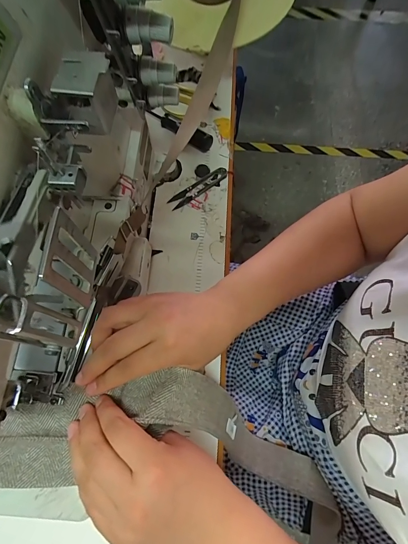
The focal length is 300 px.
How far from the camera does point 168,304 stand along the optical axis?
27.6cm

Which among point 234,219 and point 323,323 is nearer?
point 323,323

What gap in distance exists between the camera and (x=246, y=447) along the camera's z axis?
44.4cm

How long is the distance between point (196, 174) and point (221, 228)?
0.099 m

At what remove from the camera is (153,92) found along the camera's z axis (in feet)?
0.967

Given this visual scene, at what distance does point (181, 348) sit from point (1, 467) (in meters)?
0.177

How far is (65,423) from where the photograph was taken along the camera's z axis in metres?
0.259

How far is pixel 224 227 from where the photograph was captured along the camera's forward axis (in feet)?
1.420

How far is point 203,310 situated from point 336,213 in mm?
205

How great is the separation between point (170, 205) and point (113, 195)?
125 millimetres

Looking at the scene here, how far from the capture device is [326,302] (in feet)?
1.724

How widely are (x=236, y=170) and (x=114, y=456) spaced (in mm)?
1238

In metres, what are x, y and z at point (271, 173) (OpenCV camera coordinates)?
(0.300, -0.439, 1.324)

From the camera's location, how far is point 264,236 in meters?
1.232

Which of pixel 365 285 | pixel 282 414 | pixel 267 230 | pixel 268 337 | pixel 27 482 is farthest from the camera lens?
pixel 267 230

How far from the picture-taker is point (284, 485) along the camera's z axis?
0.428 m

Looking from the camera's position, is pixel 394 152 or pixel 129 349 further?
pixel 394 152

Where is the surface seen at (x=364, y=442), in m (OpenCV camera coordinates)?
(0.139, 0.148, 0.258)

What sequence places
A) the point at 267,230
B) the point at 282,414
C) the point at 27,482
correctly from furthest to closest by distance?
the point at 267,230 → the point at 282,414 → the point at 27,482

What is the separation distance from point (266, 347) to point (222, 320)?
0.973 feet

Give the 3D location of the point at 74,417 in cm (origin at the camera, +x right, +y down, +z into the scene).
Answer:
(-11.2, 12.6, 25.7)

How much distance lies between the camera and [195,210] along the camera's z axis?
0.441m

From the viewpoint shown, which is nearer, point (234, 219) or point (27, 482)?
point (27, 482)
